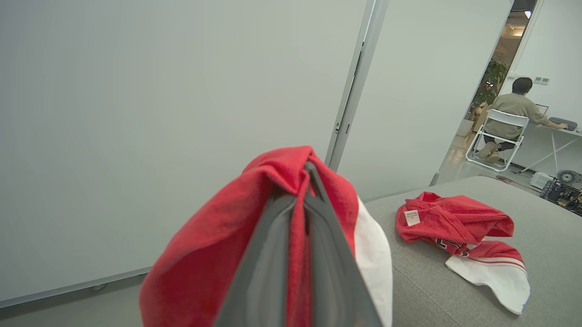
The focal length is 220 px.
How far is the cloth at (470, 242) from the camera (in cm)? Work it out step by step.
True size ≈ 13.7 cm
Opposite edges: (453, 270), (494, 208)
Apparent size = √((494 - 453)² + (270 - 208)²) = 74 px
Distance = focal length × true size / apparent size = 220 × 13.7 / 74 = 40.7 cm
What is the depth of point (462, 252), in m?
0.41
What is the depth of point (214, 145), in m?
0.55
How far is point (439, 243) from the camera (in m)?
0.43
